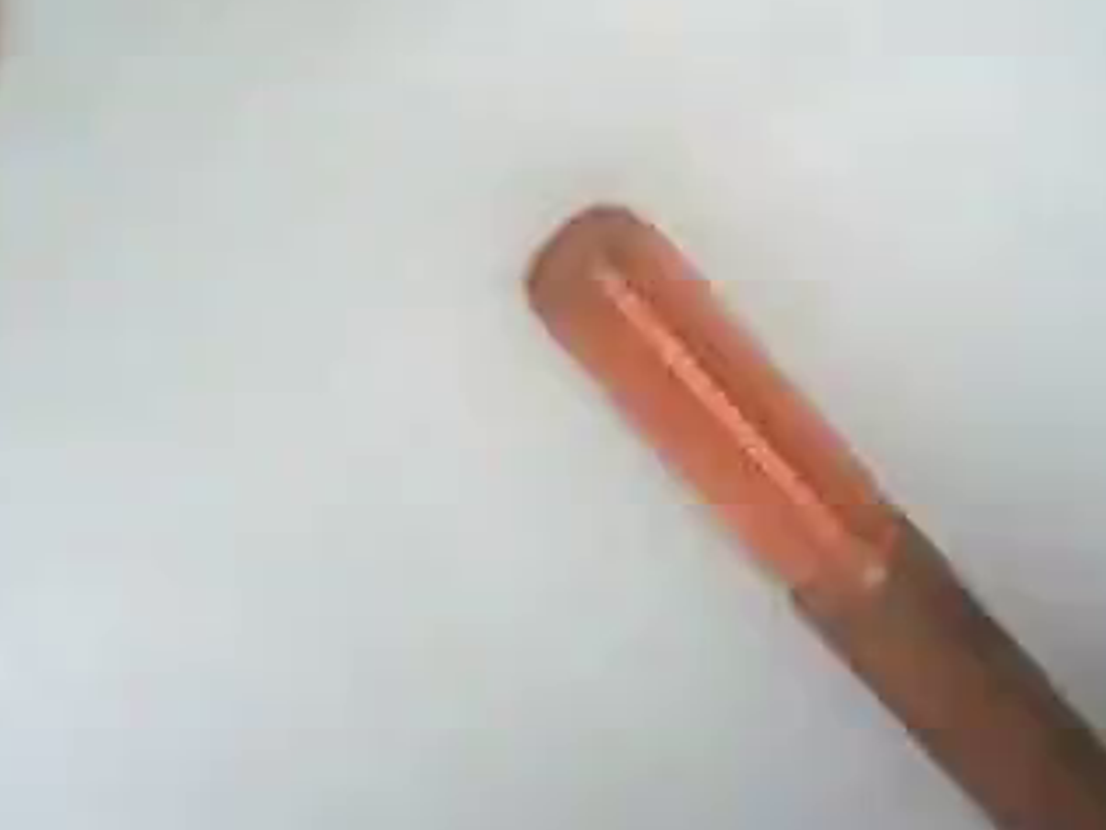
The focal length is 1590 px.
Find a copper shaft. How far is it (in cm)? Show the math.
Position in the image: (617, 295)
Endpoints: (809, 618), (912, 528)
Span in the image = sqrt((912 - 809)^2 + (618 - 528)^2) = 137 px
True span ≈ 1.0 cm
Distance from the camera = focal length * true span / span in the image = 1590 * 1.0 / 137 = 11.6 cm
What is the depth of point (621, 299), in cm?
11.3
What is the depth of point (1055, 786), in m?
0.128
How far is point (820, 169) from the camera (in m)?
0.122
